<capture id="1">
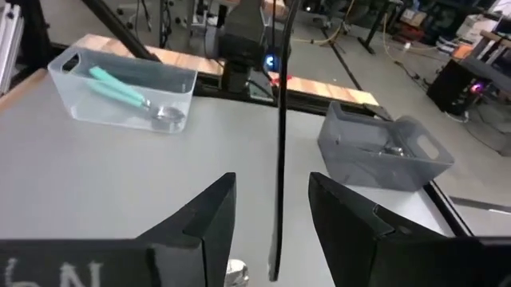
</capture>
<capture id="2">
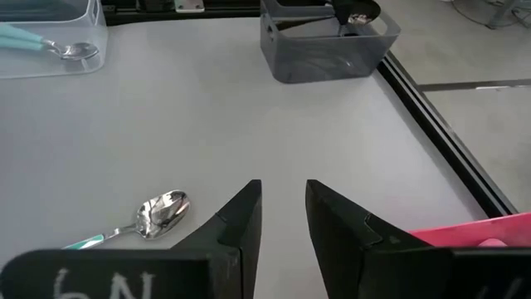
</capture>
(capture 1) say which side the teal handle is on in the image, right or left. left
